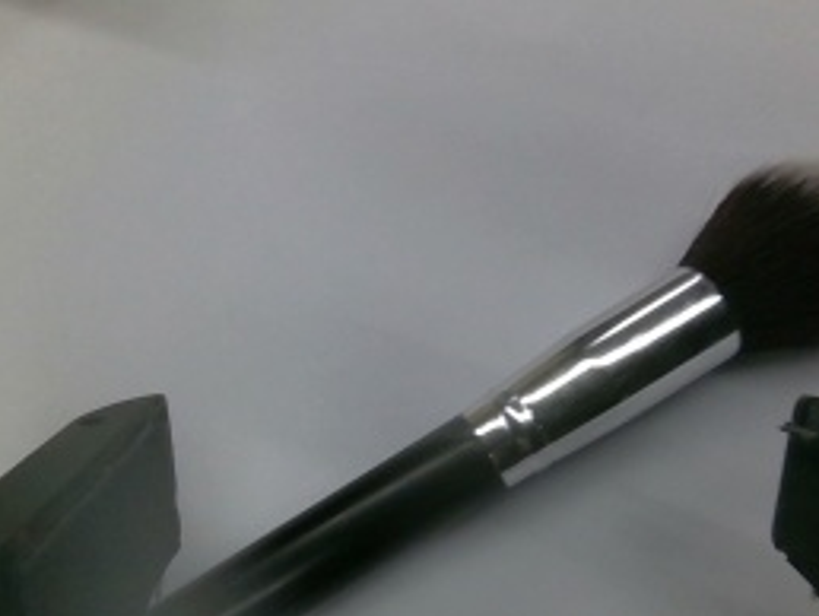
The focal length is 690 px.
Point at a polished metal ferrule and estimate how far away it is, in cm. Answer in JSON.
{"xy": [668, 334], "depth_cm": 12.5}
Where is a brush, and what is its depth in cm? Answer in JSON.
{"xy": [779, 277], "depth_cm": 12.3}
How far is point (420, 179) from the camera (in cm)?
16.6
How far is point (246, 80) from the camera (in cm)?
18.7
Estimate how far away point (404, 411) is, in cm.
14.6
